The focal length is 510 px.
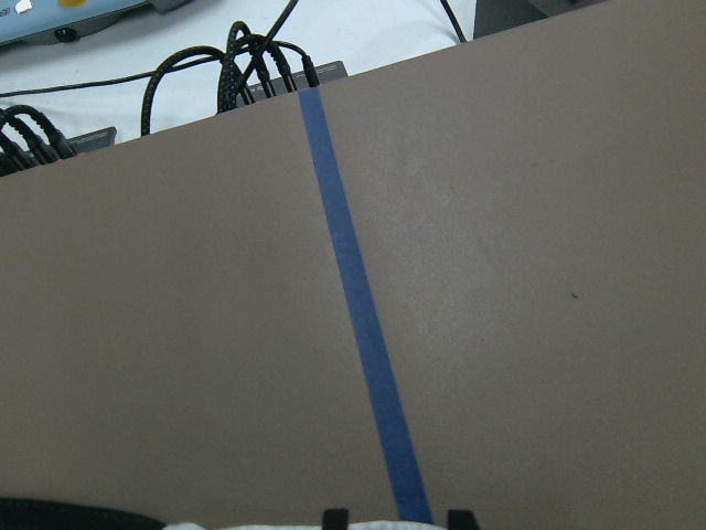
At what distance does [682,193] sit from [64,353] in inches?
9.90

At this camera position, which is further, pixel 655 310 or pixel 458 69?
pixel 458 69

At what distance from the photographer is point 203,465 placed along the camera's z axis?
0.18 metres

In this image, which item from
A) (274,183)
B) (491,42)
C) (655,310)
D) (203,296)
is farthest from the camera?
(491,42)

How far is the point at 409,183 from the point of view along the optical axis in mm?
217

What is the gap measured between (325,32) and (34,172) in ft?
0.85

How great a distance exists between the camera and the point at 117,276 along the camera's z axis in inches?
8.52

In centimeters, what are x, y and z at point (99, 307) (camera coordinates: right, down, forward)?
(-10.5, 1.8, 21.1)

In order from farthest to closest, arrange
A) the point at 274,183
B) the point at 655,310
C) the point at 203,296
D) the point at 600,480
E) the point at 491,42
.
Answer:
the point at 491,42
the point at 274,183
the point at 203,296
the point at 655,310
the point at 600,480

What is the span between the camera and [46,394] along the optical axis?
0.645 ft

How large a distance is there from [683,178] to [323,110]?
0.510 feet

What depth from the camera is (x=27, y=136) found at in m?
0.33

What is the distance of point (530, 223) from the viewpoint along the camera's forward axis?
0.20 metres

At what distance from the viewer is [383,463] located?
0.553ft

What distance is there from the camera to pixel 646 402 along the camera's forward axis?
0.17 m

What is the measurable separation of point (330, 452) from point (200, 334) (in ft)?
0.23

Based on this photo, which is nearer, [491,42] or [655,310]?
[655,310]

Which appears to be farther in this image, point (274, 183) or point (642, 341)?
point (274, 183)

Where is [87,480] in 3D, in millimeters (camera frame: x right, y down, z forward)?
(-94, 77, 179)

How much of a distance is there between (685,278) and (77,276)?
0.24m

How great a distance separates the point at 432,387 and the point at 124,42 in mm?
426

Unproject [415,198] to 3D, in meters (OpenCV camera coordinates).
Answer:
(0.026, -0.027, 0.214)

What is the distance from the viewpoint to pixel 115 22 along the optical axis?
461 mm
